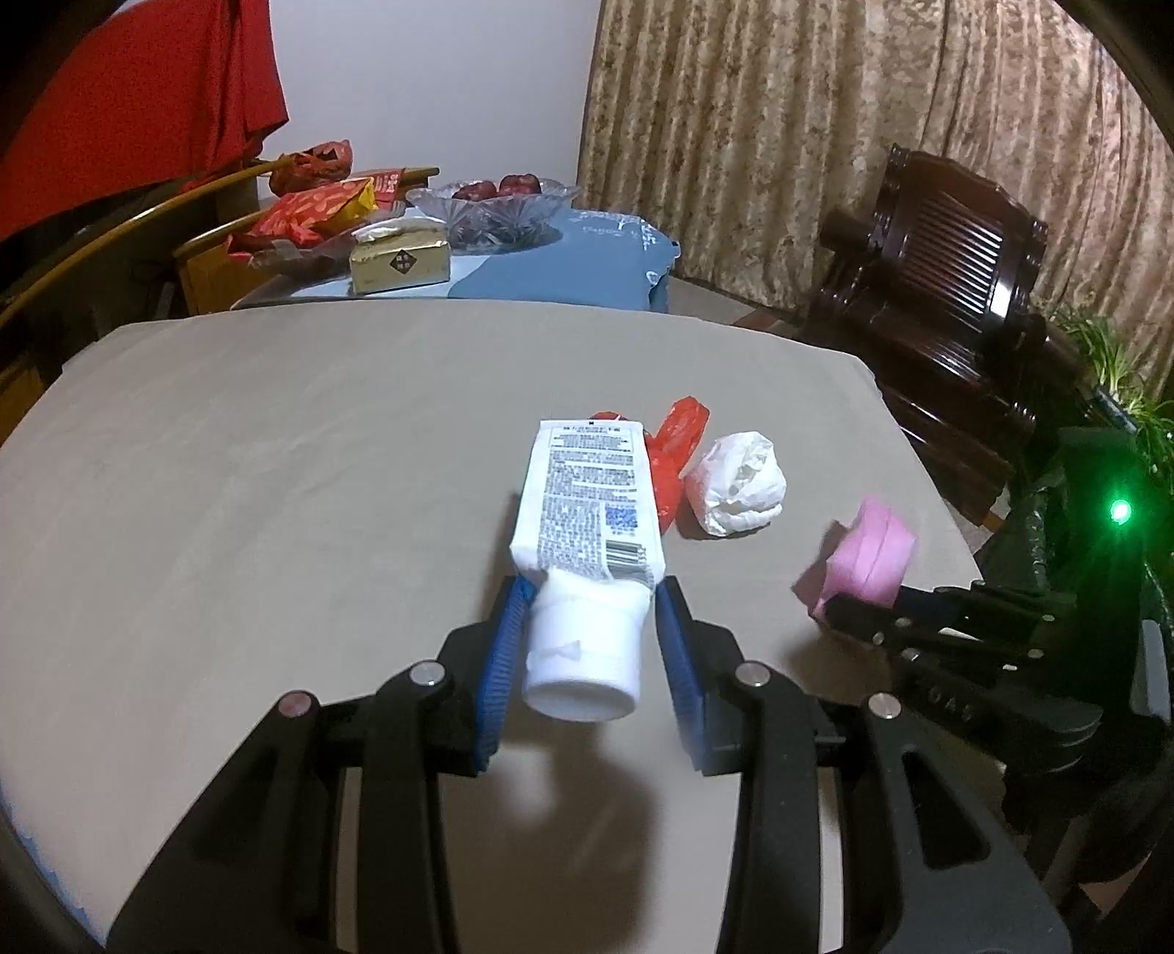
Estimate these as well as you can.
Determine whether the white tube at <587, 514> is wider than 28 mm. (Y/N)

Y

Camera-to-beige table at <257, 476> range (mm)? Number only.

237

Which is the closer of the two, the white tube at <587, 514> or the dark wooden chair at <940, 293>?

white tube

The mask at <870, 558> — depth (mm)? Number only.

185

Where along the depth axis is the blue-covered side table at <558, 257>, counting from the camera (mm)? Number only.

575

